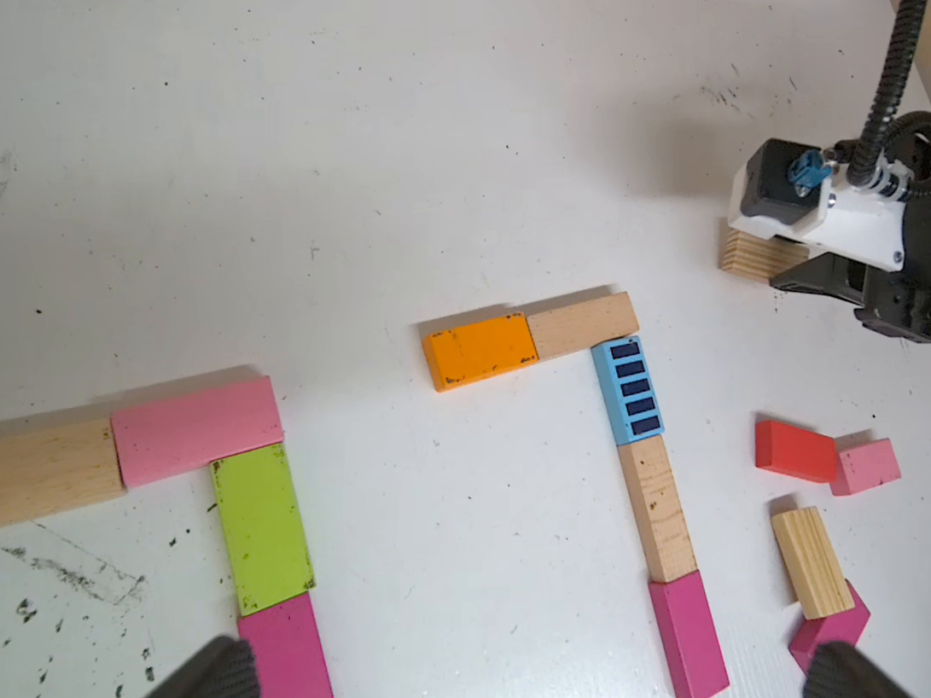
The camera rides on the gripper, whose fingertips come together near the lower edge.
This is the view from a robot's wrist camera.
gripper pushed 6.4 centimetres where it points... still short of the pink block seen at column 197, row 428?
yes
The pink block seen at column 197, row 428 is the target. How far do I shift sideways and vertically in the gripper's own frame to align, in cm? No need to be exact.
left by 14; down by 5
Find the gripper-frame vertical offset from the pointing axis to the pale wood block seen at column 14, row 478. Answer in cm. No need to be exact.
down by 5
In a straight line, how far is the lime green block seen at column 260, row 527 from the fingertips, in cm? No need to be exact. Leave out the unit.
19
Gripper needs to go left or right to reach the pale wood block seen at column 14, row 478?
left
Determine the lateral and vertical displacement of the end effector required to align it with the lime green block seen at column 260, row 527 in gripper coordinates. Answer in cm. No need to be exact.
left by 12; down by 8
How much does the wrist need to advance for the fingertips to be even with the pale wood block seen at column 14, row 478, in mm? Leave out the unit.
105
